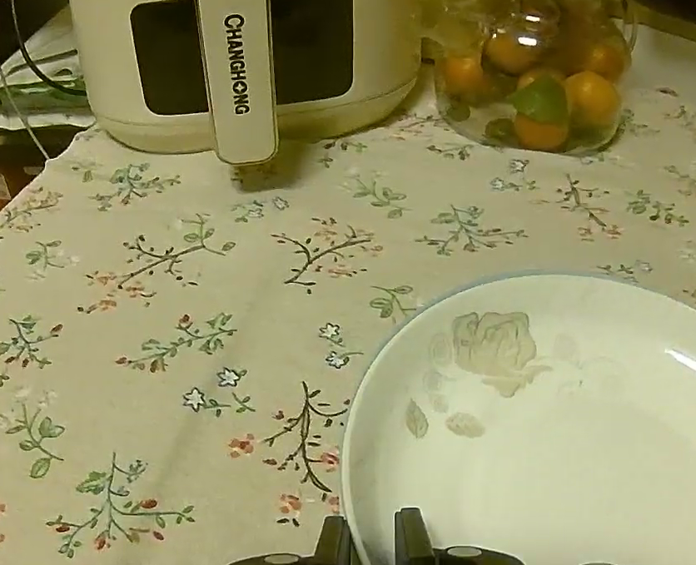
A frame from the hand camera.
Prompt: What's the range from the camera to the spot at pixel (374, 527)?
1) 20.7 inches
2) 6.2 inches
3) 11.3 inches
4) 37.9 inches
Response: 2)

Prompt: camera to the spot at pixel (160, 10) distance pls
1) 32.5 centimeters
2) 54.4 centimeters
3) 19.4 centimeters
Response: 1)

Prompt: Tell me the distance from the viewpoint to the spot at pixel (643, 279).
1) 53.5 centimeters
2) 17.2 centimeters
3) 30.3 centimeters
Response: 3)

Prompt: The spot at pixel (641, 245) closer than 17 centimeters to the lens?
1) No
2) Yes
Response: 1)

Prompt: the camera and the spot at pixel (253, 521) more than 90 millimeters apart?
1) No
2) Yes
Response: 2)

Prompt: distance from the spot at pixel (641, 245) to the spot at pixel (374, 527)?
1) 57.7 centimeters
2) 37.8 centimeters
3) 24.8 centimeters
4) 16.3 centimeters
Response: 3)

